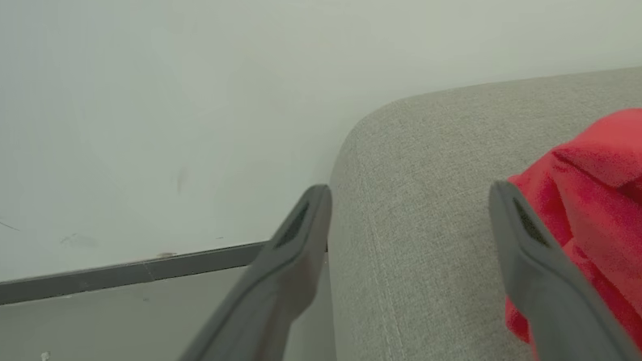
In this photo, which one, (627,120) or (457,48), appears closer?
(627,120)

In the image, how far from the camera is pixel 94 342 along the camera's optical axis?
614mm

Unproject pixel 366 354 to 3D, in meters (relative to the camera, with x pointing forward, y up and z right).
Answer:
(0.224, -0.098, 0.026)

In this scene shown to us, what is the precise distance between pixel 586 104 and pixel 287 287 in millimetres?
319

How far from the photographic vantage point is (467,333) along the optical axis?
0.181 meters

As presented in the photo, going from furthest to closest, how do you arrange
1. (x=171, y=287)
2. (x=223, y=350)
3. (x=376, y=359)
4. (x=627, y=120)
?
(x=171, y=287) > (x=376, y=359) > (x=627, y=120) > (x=223, y=350)

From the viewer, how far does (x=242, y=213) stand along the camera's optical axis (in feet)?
2.025

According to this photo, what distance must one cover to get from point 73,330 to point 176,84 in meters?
0.409

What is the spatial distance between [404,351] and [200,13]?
38.8cm

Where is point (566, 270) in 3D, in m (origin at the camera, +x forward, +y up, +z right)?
(0.068, -0.017, 0.046)

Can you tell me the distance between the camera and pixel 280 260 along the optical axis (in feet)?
0.264

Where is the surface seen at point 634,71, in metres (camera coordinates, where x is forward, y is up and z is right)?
(0.341, 0.107, 0.302)

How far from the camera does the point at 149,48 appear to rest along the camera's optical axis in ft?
1.502

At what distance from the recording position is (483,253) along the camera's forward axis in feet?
0.679

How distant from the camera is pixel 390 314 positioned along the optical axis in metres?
0.216

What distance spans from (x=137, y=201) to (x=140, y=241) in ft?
0.265

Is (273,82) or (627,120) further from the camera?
(273,82)

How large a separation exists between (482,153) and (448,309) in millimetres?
124

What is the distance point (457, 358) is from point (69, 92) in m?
0.492

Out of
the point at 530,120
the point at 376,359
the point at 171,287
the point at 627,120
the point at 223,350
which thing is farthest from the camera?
the point at 171,287

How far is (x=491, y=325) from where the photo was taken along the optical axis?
0.584ft

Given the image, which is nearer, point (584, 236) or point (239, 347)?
point (239, 347)

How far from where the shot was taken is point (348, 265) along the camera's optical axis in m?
0.283
